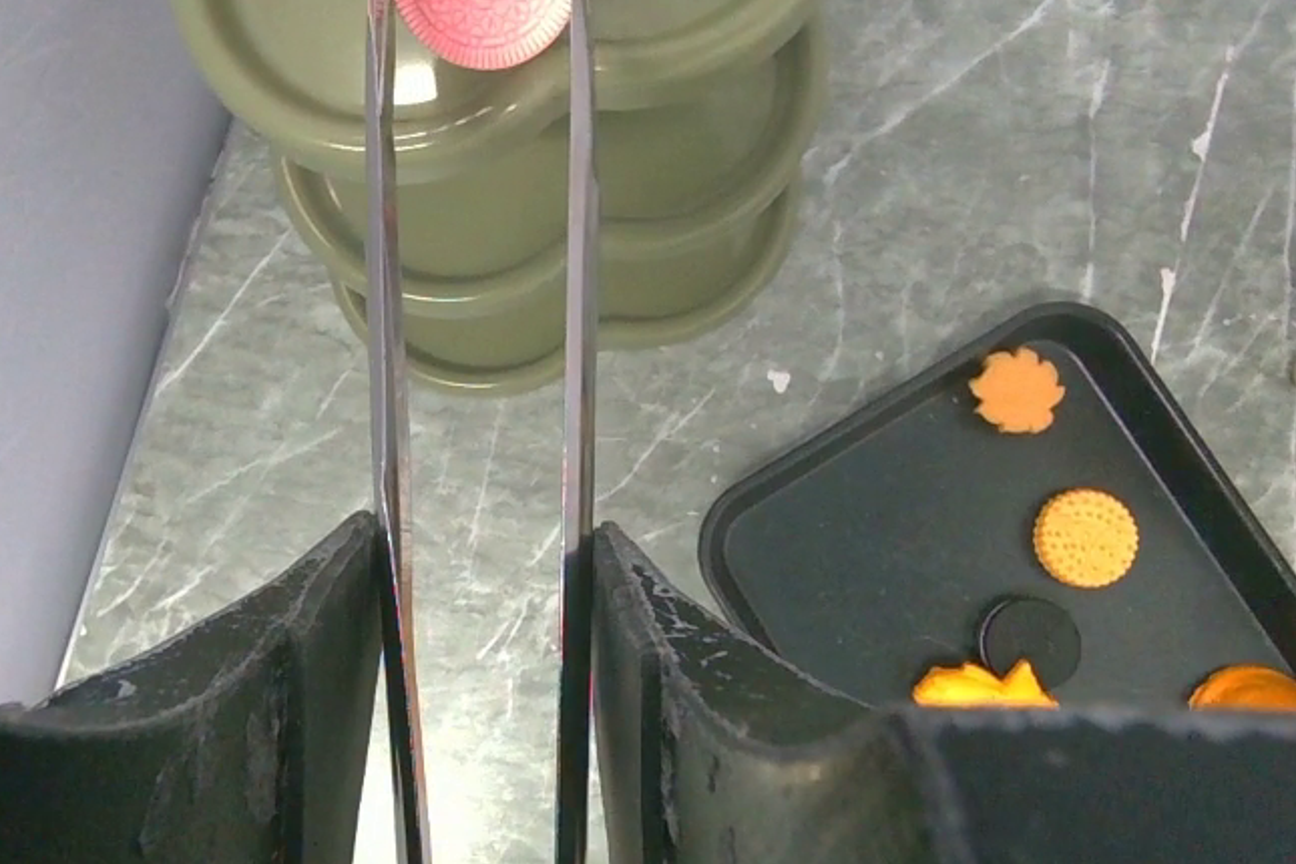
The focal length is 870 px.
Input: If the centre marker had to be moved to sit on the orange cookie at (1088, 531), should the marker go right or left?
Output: Right.
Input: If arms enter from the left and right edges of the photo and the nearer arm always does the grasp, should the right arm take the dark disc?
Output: Yes.
